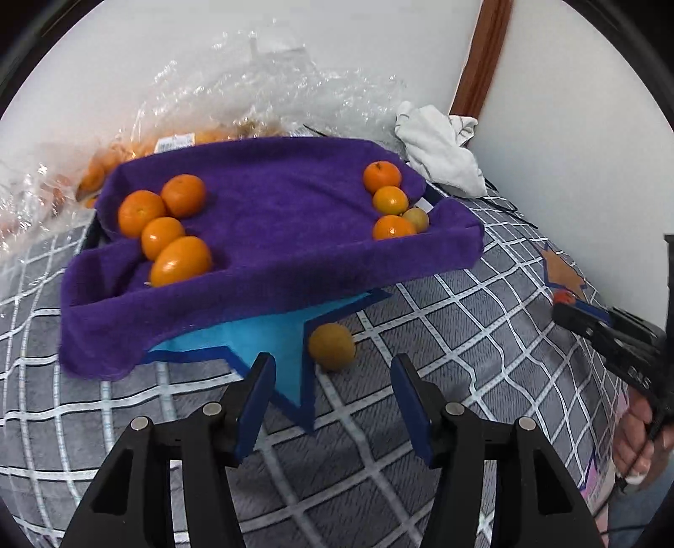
What's the z-distance of the purple towel-lined tray seen at x=274, y=210 from the camera?

Around 21.8 cm.

Let me know whether the yellow fruit seen at x=331, y=346 is farther from the camera than 20 cm. Answer yes or no.

No.

How far away does the surface at x=418, y=261 sit from the point where this was shot?

I'd estimate 19.2 cm.

How far does the purple towel-lined tray seen at x=274, y=210 sit from the yellow fruit seen at x=331, y=346?

Looks like 14.2 cm.

The surface at x=359, y=132 is how far from the surface at x=454, y=416?

Just about 44.8 cm.

distance from camera to the surface at x=390, y=257?

Looks like 17.4 cm.

What's the length of the vector from the surface at x=466, y=415 to the surface at x=410, y=303?

approx 12.3 cm

Quick one: depth of the surface at x=359, y=132?

About 38.6 cm.

